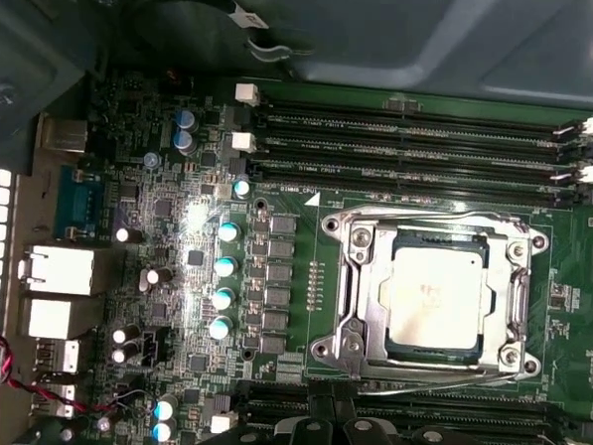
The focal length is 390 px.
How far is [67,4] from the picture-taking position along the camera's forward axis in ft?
0.378

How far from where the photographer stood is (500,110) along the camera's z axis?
6.94 inches

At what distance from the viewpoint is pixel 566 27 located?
0.404 ft

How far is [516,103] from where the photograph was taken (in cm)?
17.7

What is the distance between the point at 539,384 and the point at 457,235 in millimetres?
78

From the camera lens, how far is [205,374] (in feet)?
0.562

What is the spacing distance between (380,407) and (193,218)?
117mm

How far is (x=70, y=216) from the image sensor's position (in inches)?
6.59

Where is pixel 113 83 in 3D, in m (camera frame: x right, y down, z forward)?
(-0.082, -0.062, 0.177)

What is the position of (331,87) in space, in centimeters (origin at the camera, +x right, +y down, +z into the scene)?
(1.6, -6.1, 17.8)

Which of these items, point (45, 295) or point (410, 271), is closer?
point (45, 295)

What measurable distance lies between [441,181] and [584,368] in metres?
0.107

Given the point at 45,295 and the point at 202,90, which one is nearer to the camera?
the point at 45,295

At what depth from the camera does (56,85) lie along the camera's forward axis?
0.404 ft

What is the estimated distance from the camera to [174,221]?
0.572 ft

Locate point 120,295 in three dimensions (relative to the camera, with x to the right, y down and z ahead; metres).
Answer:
(-0.077, 0.032, 0.172)

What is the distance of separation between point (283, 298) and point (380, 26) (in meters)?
0.111

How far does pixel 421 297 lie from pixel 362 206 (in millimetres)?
47

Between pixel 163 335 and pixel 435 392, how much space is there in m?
0.122

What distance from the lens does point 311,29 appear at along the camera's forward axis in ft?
0.475

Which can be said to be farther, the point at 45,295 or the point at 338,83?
the point at 338,83
